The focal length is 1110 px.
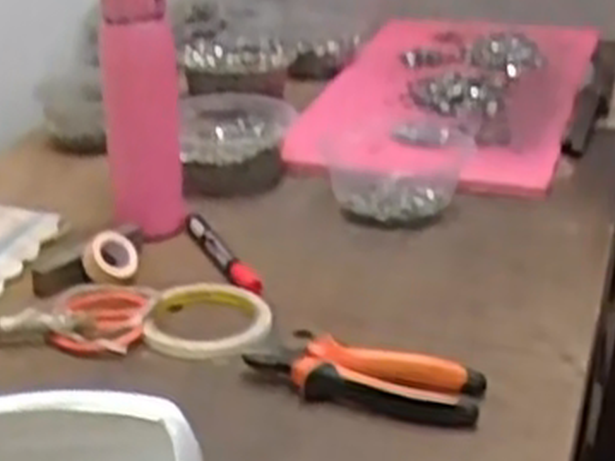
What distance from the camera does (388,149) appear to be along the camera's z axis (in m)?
1.05

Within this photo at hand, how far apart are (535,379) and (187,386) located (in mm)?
226

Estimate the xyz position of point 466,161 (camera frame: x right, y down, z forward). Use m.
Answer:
(0.143, -0.062, 1.042)

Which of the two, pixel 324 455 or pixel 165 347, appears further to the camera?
pixel 165 347

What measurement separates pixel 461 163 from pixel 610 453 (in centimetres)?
88.4

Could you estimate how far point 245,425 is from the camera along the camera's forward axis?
2.205 feet

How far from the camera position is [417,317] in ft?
2.62

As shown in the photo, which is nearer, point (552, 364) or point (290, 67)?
point (552, 364)

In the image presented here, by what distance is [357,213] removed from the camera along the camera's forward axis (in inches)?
38.58

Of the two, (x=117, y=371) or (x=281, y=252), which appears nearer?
(x=117, y=371)

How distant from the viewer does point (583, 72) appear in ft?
4.53

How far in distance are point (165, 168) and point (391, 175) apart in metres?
0.20

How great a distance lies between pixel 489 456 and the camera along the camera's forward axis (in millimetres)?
665

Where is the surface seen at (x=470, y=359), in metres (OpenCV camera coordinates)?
(0.107, 0.086, 0.764)

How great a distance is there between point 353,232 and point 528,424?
0.973ft

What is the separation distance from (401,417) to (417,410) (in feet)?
0.03

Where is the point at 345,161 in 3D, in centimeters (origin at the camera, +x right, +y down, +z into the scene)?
(3.3, -6.2, 102.6)

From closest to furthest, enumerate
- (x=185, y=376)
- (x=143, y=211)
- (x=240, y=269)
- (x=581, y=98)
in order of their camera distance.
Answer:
(x=185, y=376)
(x=240, y=269)
(x=143, y=211)
(x=581, y=98)

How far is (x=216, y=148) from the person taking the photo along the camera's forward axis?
40.19 inches

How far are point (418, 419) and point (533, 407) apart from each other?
0.08 m

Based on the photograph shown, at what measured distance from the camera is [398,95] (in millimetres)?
1239

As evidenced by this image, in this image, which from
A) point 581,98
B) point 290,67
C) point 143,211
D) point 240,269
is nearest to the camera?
point 240,269

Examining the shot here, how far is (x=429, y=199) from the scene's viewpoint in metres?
0.98
